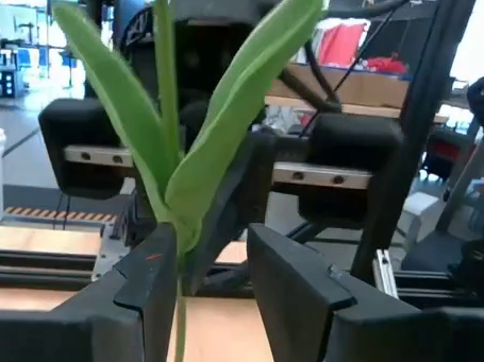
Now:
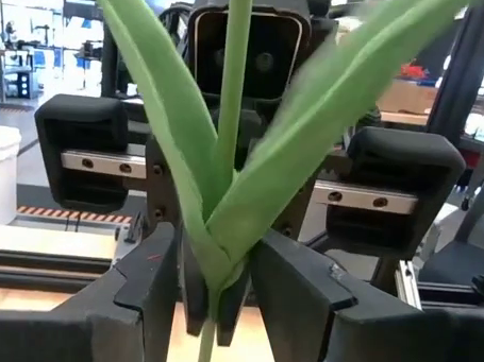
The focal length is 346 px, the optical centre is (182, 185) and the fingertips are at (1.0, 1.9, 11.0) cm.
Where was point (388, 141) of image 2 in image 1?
[337, 126]
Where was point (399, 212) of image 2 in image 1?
[356, 188]
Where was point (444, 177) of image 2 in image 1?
[389, 156]
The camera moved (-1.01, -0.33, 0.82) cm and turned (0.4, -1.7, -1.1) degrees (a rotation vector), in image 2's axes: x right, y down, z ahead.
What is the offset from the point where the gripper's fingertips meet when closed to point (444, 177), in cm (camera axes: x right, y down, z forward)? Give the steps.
In image 1: (389, 156)
Lens distortion: small
Corrected for the turn = (389, 156) rotated by (-0.4, 1.7, 1.1) degrees = (404, 162)
Disparity in x = 404 - 444 = -40 px
Pixels from centre = 404 - 182 = 222 px
Depth = (focal length · move right - pixels from centre · move ahead) / disparity = (346 · (-1.01) - 222 · 0.82) / (-40) = (-349.46 - 182.04) / (-40) = -531.5 / (-40) = 13.3 cm
Right of the camera = (x - centre x) · depth / focal length = (444 - 182) · 13.3 / 346 = 10.1 cm
Down from the camera = (y - centre y) · depth / focal length = (177 - 185) · 13.3 / 346 = -0.3 cm
From the fingertips = (right, down, depth) - fingertips = (10.1, -0.3, 13.3) - (1.0, 1.9, 11.0) = (9.1, -2.2, 2.3) cm
Would closing now pinch that exact spot? no
